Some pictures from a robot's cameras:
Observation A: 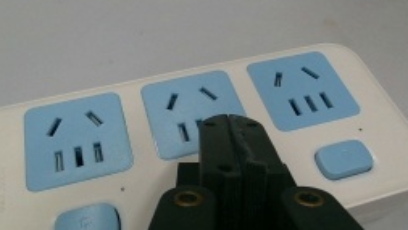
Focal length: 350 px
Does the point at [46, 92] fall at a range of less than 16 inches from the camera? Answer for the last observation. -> yes
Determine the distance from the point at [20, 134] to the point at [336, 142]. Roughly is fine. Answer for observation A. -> approx. 4 inches
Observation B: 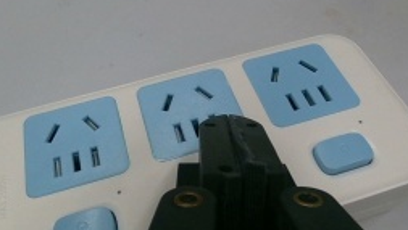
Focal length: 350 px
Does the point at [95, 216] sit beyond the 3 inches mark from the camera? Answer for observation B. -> yes
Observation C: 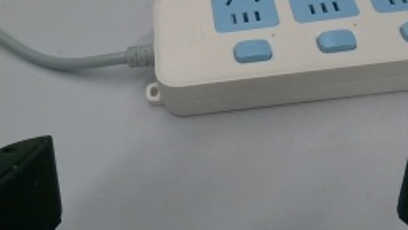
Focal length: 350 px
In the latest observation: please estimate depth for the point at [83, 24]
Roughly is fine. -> approx. 10 inches
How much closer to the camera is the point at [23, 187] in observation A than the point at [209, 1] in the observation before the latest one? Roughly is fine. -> 4 inches
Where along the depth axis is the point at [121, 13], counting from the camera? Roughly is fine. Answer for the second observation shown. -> approx. 8 inches
